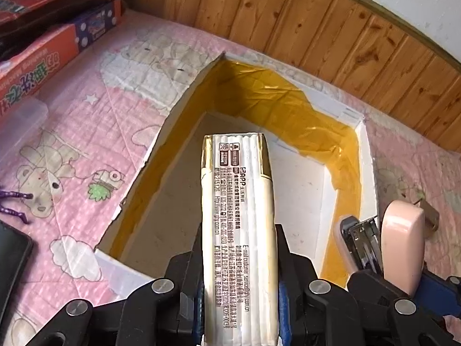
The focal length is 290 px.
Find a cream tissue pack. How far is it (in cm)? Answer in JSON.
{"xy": [239, 245], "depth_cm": 8.5}
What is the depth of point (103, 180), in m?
0.328
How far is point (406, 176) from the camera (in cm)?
52.5
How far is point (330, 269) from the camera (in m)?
0.301
